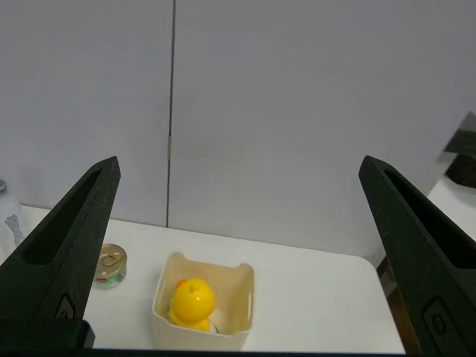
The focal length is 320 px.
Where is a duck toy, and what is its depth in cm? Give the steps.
Position in the image: (194, 298)
Opposite edges: (171, 305), (214, 305)
Size in pixels = 214 - 171 = 43 px
True size ≈ 5.6 cm
Depth = focal length × true size / size in pixels = 320 × 5.6 / 43 = 41.7 cm
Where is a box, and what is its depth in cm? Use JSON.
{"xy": [231, 280], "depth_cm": 46.3}
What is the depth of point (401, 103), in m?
0.439
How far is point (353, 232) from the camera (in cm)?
60.6
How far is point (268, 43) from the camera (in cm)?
40.6
